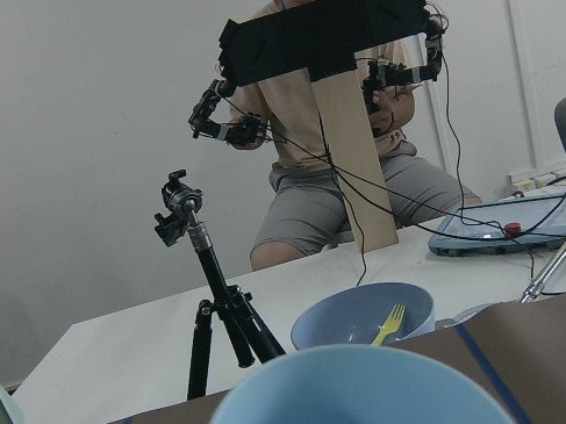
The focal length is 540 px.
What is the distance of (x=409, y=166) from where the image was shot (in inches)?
59.43

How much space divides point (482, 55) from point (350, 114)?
5.079 ft

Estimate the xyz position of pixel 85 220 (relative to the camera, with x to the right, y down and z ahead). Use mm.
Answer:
(-892, 38, 2501)

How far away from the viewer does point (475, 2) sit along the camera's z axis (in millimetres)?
2349

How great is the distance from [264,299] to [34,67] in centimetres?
174.8

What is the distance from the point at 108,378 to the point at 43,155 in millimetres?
1690

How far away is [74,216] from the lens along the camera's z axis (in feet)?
8.190

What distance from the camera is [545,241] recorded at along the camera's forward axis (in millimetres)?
932

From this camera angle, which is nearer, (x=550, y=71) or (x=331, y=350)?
(x=331, y=350)

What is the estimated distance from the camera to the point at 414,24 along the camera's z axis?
1.100m

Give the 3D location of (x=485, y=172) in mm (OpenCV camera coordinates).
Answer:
(964, -189, 2535)

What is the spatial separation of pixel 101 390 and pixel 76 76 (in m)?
1.740

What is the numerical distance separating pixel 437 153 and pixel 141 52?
1.385 m

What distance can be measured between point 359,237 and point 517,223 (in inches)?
13.73

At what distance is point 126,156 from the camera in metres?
2.440

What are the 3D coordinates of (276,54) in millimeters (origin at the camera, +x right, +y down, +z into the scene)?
(-13, -321, 1113)

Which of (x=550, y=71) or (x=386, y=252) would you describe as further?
(x=550, y=71)

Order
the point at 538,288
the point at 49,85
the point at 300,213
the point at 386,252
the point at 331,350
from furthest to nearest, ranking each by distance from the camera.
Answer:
1. the point at 49,85
2. the point at 300,213
3. the point at 386,252
4. the point at 538,288
5. the point at 331,350

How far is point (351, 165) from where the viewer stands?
116.8 cm

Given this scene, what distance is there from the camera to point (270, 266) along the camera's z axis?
1329mm

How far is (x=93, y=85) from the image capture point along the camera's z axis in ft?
7.738

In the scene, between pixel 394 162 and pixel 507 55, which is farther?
pixel 507 55

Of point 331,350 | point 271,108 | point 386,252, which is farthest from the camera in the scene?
point 271,108
